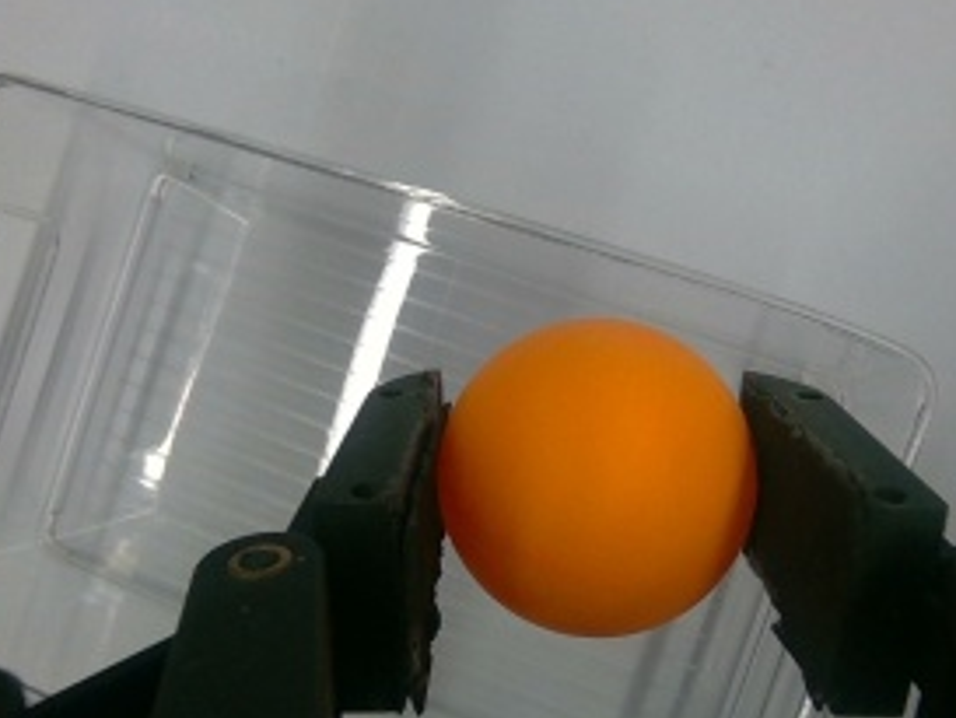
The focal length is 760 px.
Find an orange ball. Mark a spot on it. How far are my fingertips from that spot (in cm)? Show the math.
Where the fingertips would meet: at (590, 436), depth ≈ 11.4 cm
Orange ball: at (593, 457), depth ≈ 7.6 cm
Ahead = object depth - fingertip depth = 7.6 - 11.4 = -3.8 cm
Right of the fingertips ≈ -0.3 cm
Down from the fingertips ≈ 0.0 cm
Total distance = √(ahead² + right² + down²) = √((-3.8)² + (-0.3)² + 0.0²) = 3.8 cm
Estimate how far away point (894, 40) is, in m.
0.245
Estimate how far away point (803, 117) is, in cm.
25.0
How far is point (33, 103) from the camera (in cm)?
29.5
